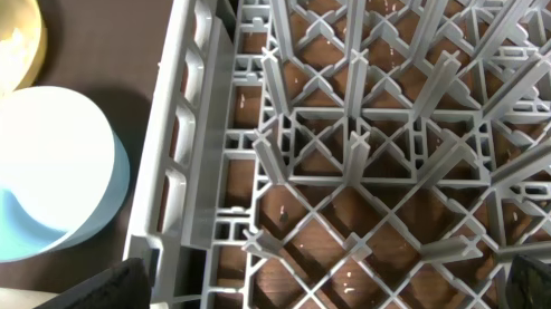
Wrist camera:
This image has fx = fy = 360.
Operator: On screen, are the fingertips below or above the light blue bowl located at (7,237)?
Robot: Below.
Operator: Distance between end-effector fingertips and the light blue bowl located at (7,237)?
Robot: 10.7 inches.
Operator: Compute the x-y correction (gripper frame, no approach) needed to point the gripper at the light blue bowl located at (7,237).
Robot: 8.7 inches to the left, 3.4 inches down.
